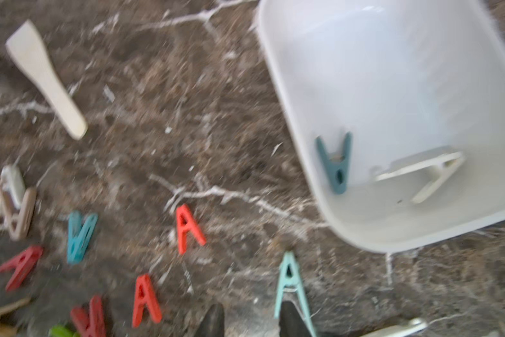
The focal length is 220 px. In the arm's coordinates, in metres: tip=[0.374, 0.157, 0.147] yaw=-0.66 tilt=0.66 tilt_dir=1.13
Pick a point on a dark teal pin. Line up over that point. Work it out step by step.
Dark teal pin: at (334, 163)
Going straight down, the gripper lands at: (273, 267)
Gap right in the image ≈ 0.064 m
Gap up in the image ≈ 0.099 m
Image right, in the arm's axes = (cos(yaw), sin(yaw)) = (cos(-0.66), sin(-0.66)) = (0.790, -0.613)
Image up, in the arm's axes = (-sin(yaw), cos(yaw)) = (0.613, 0.790)
Move = gap right · image right + gap up · image up = 0.064 · (0.790, -0.613) + 0.099 · (0.613, 0.790) = (0.111, 0.039) m
Goal = tip + move = (0.374, 0.157) + (0.111, 0.039) = (0.485, 0.196) m
Distance to move = √(0.111² + 0.039²) = 0.118 m
Lined up before moving (within 0.02 m)? 0.118 ≥ 0.02, so no
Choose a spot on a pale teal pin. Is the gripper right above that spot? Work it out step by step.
Pale teal pin: at (291, 284)
Going straight down, the gripper lands at: (273, 267)
Gap right in the image ≈ 0.018 m
Gap up in the image ≈ -0.012 m
Image right, in the arm's axes = (cos(yaw), sin(yaw)) = (cos(-0.66), sin(-0.66)) = (0.790, -0.613)
Image up, in the arm's axes = (-sin(yaw), cos(yaw)) = (0.613, 0.790)
Move = gap right · image right + gap up · image up = 0.018 · (0.790, -0.613) + (-0.012) · (0.613, 0.790) = (0.007, -0.021) m
Goal = tip + move = (0.374, 0.157) + (0.007, -0.021) = (0.381, 0.136) m
Distance to move = √(0.007² + (-0.021)²) = 0.022 m
Lined up (within 0.02 m)? 0.022 ≥ 0.02, so no
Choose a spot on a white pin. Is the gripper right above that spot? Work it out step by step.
White pin: at (442, 159)
Going straight down, the gripper lands at: (273, 267)
Gap right in the image ≈ 0.160 m
Gap up in the image ≈ 0.097 m
Image right, in the arm's axes = (cos(yaw), sin(yaw)) = (cos(-0.66), sin(-0.66)) = (0.790, -0.613)
Image up, in the arm's axes = (-sin(yaw), cos(yaw)) = (0.613, 0.790)
Move = gap right · image right + gap up · image up = 0.160 · (0.790, -0.613) + 0.097 · (0.613, 0.790) = (0.186, -0.021) m
Goal = tip + move = (0.374, 0.157) + (0.186, -0.021) = (0.560, 0.136) m
Distance to move = √(0.186² + (-0.021)²) = 0.187 m
Lined up (within 0.02 m)? 0.187 ≥ 0.02, so no
